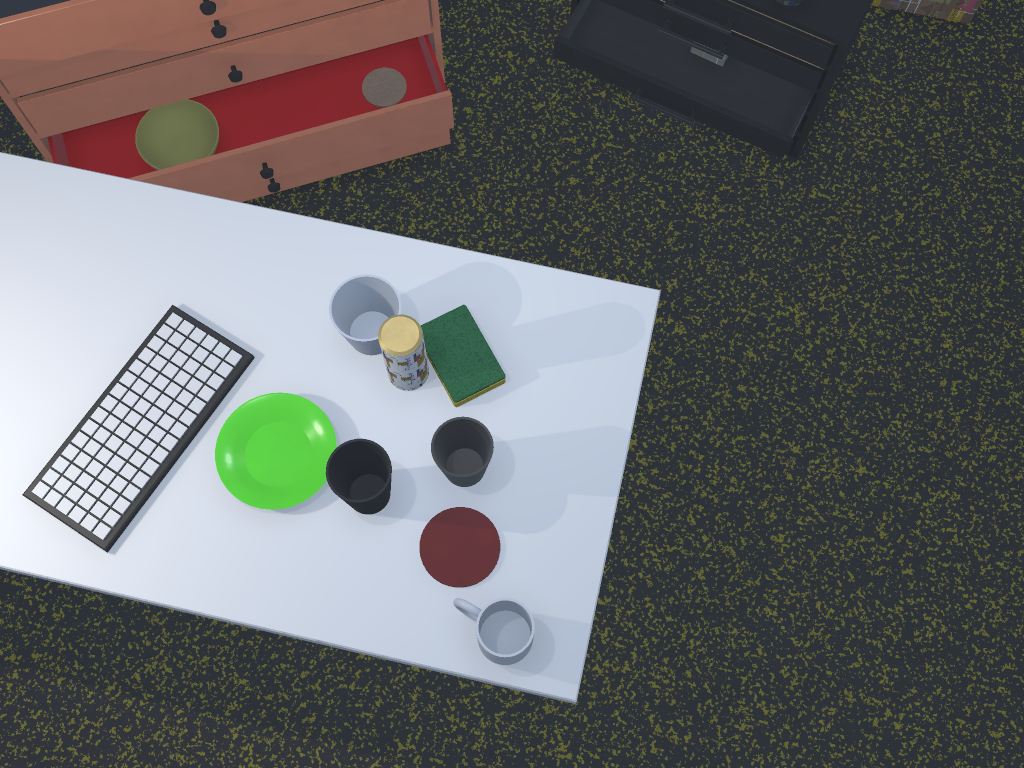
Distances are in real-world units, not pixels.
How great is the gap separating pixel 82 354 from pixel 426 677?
1043 millimetres

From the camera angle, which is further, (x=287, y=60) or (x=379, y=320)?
(x=287, y=60)

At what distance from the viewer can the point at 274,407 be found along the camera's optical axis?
154.0 cm

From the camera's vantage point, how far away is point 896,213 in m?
2.663

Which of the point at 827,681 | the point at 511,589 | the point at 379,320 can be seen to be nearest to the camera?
the point at 511,589

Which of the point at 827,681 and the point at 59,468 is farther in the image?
the point at 827,681

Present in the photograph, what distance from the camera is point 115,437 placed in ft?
4.995

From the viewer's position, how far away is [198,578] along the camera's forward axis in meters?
1.482

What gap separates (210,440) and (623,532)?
3.600ft

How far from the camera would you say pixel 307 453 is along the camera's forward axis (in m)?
1.530

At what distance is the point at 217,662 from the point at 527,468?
1090 mm

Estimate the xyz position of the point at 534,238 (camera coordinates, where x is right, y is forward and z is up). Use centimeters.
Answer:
(4.9, 264.0, 31.4)

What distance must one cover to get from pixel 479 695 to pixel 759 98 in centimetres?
133.8

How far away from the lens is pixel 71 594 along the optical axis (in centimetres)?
238.5

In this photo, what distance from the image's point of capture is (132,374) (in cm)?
155.0

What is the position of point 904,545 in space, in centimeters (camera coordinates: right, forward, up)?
(77.8, 242.3, -32.0)

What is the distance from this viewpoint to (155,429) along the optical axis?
1526 millimetres

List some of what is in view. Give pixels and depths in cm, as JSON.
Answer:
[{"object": "cup", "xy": [360, 475], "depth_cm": 151.9}]
